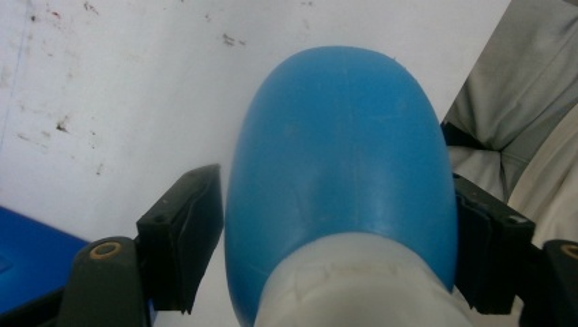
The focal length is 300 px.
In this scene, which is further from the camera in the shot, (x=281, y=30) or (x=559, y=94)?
(x=559, y=94)

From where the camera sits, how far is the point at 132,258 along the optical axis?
0.211 feet

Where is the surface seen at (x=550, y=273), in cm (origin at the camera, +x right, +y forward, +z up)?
(5.5, 6.2, -2.3)

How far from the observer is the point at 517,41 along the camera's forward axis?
318 millimetres

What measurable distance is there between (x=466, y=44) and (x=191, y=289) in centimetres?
22.4

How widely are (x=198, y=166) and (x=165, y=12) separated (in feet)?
0.36

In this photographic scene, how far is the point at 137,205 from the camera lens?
23.7 centimetres

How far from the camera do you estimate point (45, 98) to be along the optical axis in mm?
219

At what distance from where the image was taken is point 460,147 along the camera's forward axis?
0.41 meters

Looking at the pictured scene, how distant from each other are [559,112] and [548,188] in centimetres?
8.9

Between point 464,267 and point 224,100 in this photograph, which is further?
point 224,100

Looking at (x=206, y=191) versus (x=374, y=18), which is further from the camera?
(x=374, y=18)

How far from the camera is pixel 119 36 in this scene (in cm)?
20.6

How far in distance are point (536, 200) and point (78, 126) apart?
45.0cm

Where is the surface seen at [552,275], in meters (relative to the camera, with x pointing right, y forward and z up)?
(0.054, 0.060, -0.023)

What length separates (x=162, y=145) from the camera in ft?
0.73

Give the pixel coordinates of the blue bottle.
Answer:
(337, 151)

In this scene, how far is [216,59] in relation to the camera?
0.683 ft
